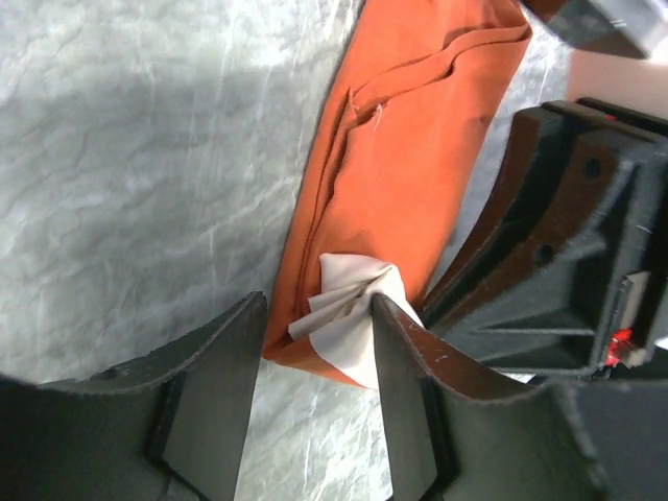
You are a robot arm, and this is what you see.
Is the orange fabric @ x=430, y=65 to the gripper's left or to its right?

Hmm, right.

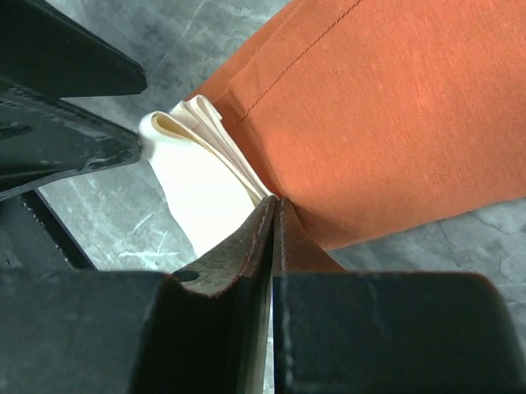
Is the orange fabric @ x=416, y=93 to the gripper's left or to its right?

Hmm, right.

